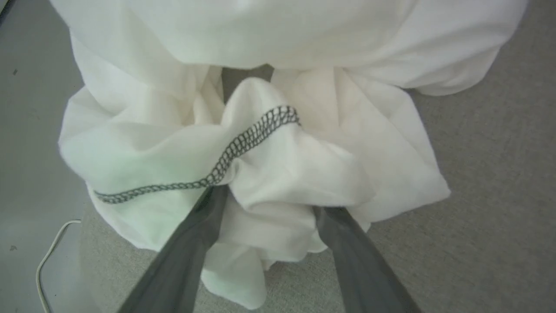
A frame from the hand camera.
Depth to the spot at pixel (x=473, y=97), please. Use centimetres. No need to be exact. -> approximately 13 centimetres
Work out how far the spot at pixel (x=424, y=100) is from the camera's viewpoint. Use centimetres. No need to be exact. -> approximately 13 centimetres
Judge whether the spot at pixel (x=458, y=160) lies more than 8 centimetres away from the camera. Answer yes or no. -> yes
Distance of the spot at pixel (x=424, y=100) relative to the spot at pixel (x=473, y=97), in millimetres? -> approximately 29 millimetres
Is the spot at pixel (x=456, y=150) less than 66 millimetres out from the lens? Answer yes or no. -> no
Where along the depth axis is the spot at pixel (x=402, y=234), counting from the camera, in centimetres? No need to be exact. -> approximately 12 centimetres
